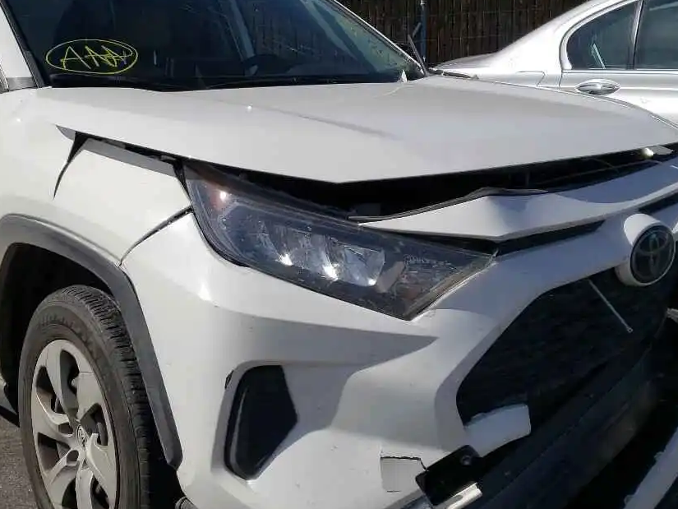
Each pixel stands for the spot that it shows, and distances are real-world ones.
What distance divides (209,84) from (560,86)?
123 inches

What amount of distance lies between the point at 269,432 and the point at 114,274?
1.79 ft

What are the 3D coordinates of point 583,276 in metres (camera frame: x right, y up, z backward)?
(0.52, -0.05, -2.34)

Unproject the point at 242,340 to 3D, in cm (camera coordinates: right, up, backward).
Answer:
(-20, -17, -217)

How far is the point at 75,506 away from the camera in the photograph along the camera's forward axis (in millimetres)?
2872

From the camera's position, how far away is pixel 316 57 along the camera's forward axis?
379cm

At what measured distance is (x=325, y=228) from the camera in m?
2.24

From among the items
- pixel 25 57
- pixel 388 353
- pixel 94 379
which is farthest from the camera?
pixel 25 57

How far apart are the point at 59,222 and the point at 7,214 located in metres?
0.29

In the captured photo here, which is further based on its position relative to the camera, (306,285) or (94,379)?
(94,379)

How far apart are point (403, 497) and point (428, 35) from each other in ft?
28.8

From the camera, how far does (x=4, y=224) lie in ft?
9.48

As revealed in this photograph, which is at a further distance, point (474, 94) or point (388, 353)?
point (474, 94)

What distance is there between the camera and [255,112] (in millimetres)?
2700

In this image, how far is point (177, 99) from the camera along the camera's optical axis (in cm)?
288

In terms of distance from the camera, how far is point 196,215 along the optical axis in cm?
232

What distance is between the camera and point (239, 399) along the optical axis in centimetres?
222

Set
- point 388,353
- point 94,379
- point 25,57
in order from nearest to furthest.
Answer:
point 388,353
point 94,379
point 25,57

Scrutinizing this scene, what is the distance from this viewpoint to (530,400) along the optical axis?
240 cm

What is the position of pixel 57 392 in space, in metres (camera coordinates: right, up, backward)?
(-0.74, -0.37, -2.79)

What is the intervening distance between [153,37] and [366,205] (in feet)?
4.92

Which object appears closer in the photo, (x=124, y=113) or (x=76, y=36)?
(x=124, y=113)

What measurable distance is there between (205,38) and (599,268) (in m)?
1.76
